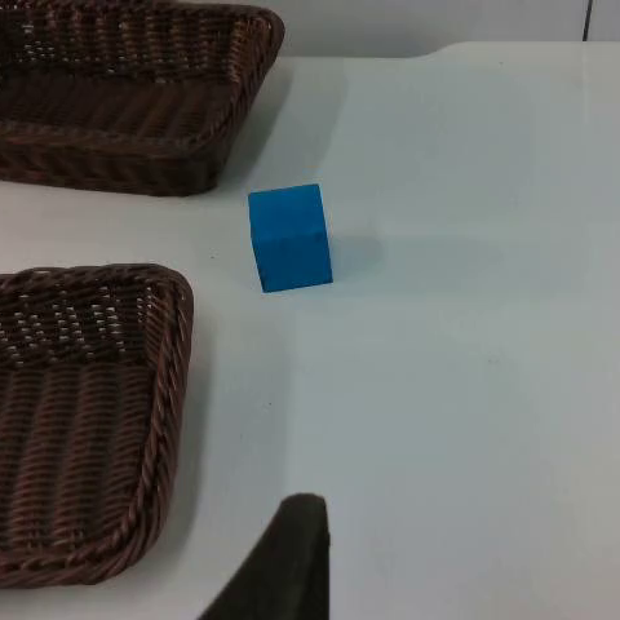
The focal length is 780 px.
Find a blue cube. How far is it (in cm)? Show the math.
Location: (292, 237)
Opposite edges: (283, 189), (296, 289)
Span in pixels = sqrt((296 - 283)**2 + (289 - 189)**2) = 101 px
Real span ~ 6.7 cm
Distance from the camera = focal length * real span / span in pixels = 780 * 6.7 / 101 = 51.7 cm
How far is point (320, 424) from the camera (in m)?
0.465
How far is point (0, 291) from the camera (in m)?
0.466
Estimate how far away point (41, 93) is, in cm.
68.6
